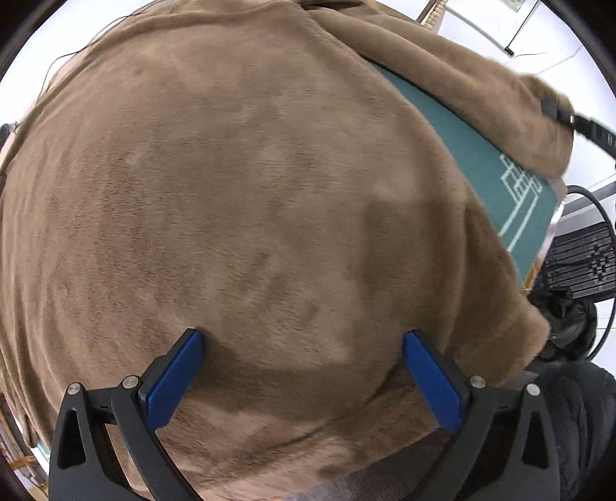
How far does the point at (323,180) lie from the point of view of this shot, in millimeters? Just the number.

122

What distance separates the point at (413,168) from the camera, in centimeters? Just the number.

12.7

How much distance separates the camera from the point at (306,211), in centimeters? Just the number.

11.9

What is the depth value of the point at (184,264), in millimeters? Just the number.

112

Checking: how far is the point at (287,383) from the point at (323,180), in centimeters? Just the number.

10.9

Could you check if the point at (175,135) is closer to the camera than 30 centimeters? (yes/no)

Yes.

